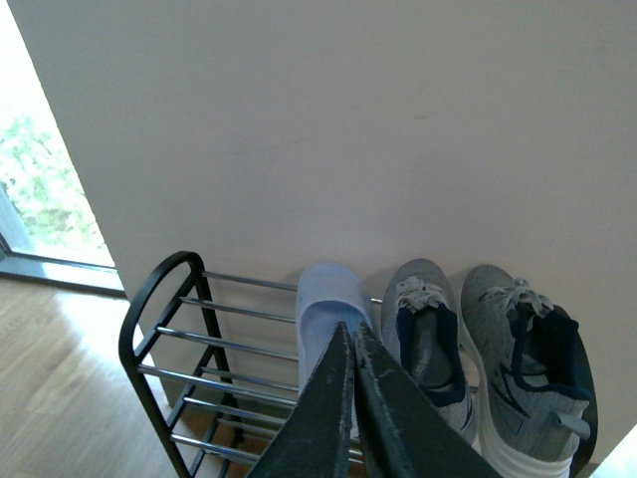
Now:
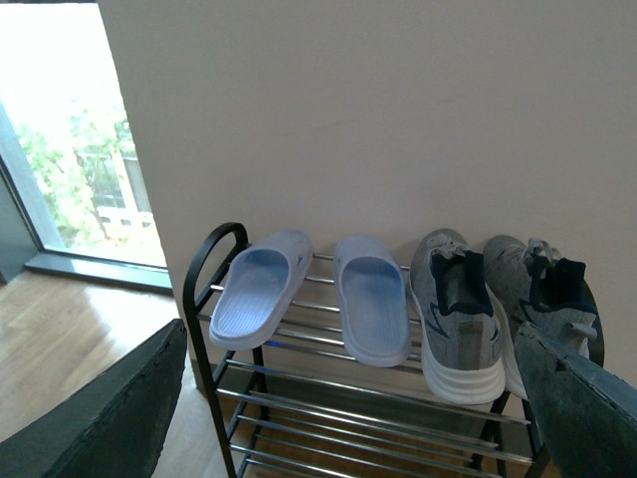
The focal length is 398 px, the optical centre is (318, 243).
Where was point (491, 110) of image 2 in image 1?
[472, 128]
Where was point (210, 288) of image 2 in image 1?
[156, 330]
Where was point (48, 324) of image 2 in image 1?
[14, 335]
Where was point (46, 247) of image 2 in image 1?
[13, 250]
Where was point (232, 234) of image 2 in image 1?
[185, 264]
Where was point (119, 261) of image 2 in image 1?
[91, 264]
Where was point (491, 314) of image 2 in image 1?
[461, 397]
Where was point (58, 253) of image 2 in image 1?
[26, 256]
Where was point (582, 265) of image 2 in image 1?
[575, 324]
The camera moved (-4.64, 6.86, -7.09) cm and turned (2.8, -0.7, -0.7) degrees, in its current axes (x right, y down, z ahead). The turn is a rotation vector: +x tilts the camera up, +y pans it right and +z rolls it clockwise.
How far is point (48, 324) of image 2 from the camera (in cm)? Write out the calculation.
Match in image 1: (14, 335)
Lens distortion: small
Corrected for the turn = (14, 335) rotated by (-2.8, 0.7, 0.7) degrees = (17, 351)
Parallax in x = 17 - 48 = -31 px
Pixels from centre = 17 - 318 = -301 px
Depth = (focal length · move right - pixels from centre · move ahead) / parallax = (398 · (-4.64) - (-301) · (-7.09)) / (-31) = (-1846.72 - 2134.09) / (-31) = -3980.81 / (-31) = 128.4 cm
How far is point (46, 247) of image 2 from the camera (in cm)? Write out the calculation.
Match in image 1: (13, 250)
Lens distortion: small
Corrected for the turn = (13, 250) rotated by (-2.8, 0.7, 0.7) degrees = (20, 266)
Parallax in x = 20 - 46 = -26 px
Pixels from centre = 20 - 318 = -298 px
Depth = (focal length · move right - pixels from centre · move ahead) / parallax = (398 · (-4.64) - (-298) · (-7.09)) / (-26) = (-1846.72 - 2112.82) / (-26) = -3959.54 / (-26) = 152.3 cm
